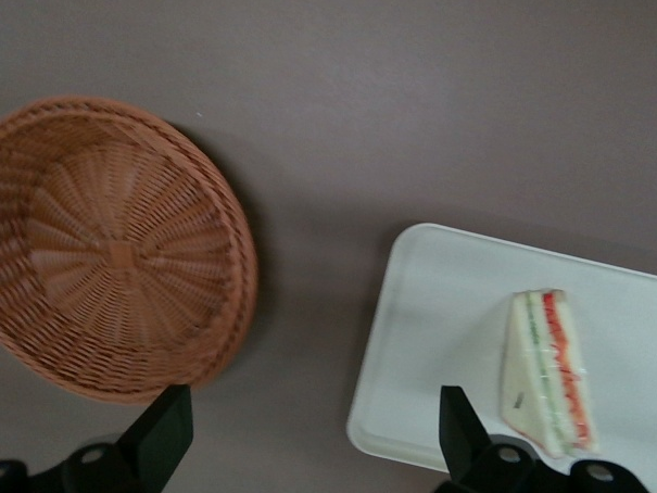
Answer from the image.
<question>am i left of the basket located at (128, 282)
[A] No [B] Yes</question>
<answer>A</answer>
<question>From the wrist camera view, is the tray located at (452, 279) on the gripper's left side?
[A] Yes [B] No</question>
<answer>B</answer>
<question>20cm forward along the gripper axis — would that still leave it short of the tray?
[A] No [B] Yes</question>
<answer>B</answer>
